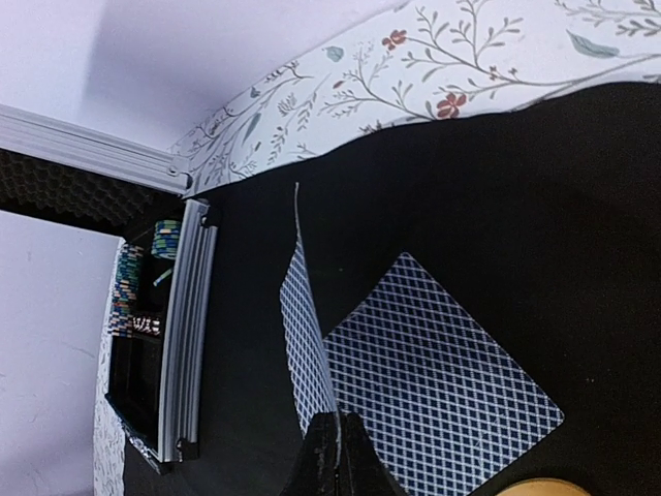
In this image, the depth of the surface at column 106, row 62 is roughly 28.1 cm.
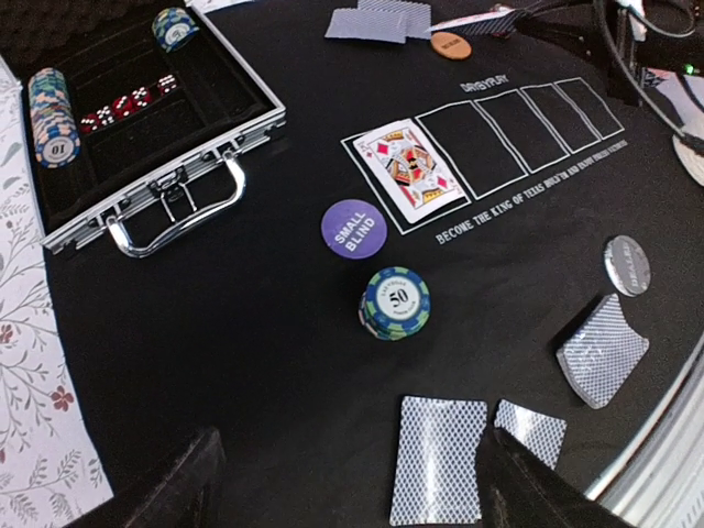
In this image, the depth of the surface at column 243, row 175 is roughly 25.4 cm.
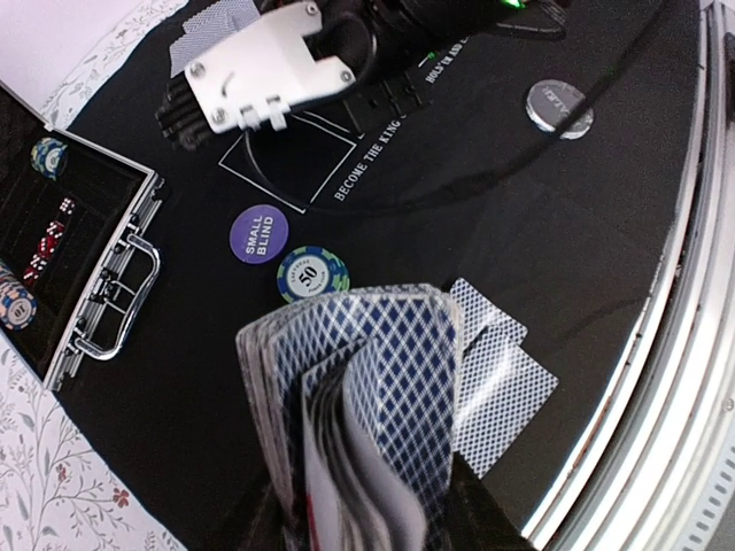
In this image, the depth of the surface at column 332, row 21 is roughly 15.8 cm.
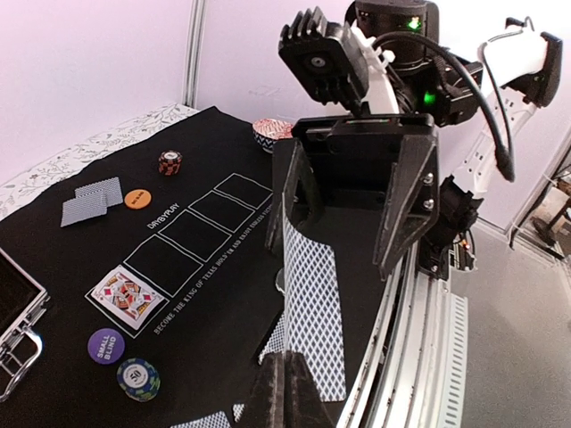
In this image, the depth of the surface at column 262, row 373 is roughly 7.7 cm.
